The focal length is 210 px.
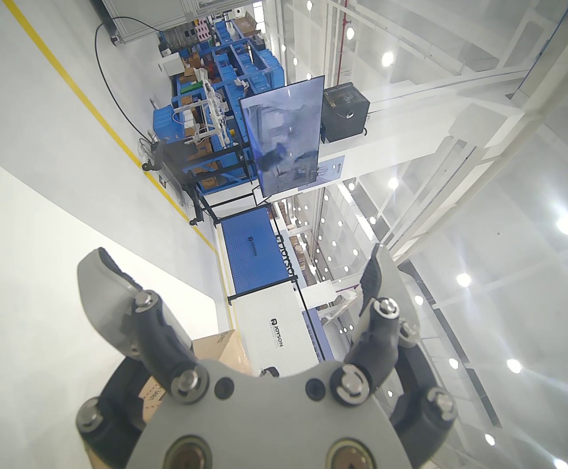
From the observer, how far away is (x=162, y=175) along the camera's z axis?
2.320m

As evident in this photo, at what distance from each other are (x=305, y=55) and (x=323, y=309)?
22.381 ft

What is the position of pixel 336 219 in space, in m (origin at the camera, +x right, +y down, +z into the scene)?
(1.561, -0.446, 6.507)

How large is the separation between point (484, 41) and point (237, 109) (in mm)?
4092

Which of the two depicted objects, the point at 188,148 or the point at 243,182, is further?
the point at 243,182

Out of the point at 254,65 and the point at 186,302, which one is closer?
the point at 186,302

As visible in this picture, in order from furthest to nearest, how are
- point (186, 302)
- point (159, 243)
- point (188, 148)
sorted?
point (188, 148) → point (159, 243) → point (186, 302)

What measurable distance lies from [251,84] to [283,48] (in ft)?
11.119

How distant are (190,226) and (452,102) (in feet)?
15.549

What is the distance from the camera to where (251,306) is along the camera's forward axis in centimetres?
328.7

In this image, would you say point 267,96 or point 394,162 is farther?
point 394,162

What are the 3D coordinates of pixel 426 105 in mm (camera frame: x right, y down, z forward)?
(2443, -2198, 3652)

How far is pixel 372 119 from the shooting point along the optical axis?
11.931ft

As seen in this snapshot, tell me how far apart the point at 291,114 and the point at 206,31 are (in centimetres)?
373.2

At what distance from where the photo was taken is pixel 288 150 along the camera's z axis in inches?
99.78

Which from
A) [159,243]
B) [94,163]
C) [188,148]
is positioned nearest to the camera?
[94,163]

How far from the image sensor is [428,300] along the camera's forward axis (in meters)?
5.871

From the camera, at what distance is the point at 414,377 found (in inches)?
2.75

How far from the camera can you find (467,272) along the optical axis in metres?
4.864

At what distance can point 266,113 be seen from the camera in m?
2.024

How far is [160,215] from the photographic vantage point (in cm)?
201.5

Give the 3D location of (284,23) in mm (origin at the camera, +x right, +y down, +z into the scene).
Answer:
(40, -5613, 5446)

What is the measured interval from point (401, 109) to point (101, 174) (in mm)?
4352
